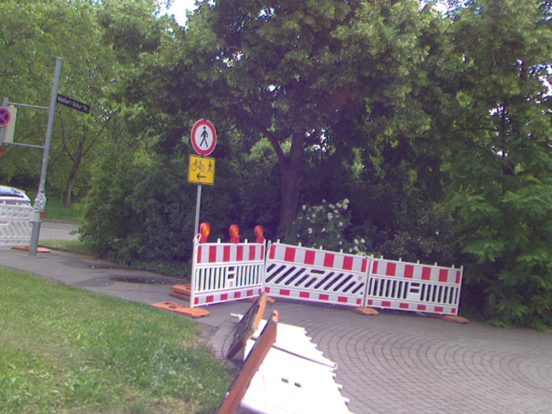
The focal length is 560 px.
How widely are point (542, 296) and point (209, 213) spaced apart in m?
7.51

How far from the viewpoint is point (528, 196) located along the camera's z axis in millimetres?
11563

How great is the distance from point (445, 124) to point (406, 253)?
2.96 metres

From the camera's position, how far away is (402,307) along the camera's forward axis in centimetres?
1120

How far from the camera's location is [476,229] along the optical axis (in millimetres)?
13317

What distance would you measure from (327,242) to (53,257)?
6191 millimetres

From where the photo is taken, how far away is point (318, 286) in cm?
1132

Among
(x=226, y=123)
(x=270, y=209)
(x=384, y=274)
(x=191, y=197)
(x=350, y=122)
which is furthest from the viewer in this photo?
(x=226, y=123)

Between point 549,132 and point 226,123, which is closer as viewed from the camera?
point 549,132

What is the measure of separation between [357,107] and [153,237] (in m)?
5.69

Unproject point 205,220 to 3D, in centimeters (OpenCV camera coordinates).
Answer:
(-168, 31, 1347)

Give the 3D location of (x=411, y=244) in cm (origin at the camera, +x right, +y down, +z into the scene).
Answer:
(288, 76, 1200)

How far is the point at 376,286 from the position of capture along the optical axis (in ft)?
39.0

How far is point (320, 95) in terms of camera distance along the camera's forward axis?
11.0 meters

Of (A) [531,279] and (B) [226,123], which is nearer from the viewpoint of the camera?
(A) [531,279]

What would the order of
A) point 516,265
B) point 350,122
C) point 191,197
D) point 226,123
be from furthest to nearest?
1. point 226,123
2. point 191,197
3. point 350,122
4. point 516,265

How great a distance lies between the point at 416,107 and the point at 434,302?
3942mm

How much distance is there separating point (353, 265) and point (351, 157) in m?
5.96

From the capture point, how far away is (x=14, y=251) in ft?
43.3

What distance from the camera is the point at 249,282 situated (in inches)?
477

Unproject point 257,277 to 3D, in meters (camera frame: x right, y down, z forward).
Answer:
(-0.41, 1.49, 12.41)

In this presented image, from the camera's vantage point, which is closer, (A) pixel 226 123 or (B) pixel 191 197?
(B) pixel 191 197

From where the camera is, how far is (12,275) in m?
9.03
